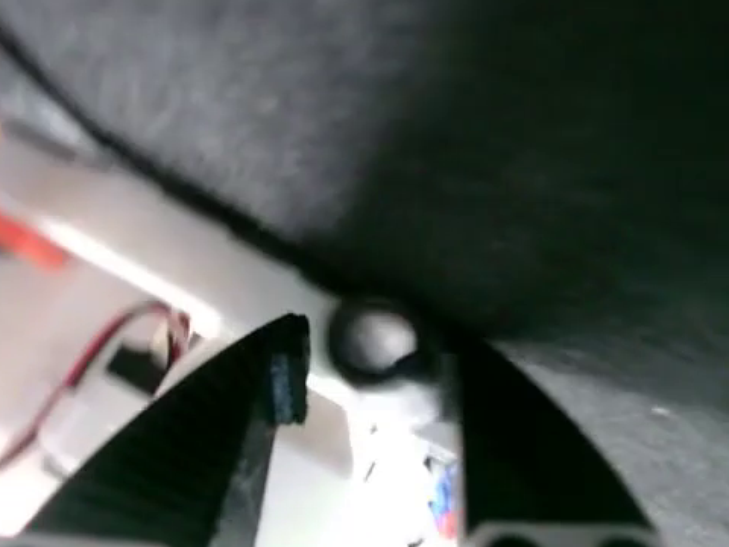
Comparing pixel <73, 544> with pixel <107, 252>, the nearer to the camera is pixel <73, 544>.
Along the camera's viewing axis, pixel <682, 353> is 7 centimetres out.
In camera coordinates, pixel <201, 87> has a depth of 7 centimetres.
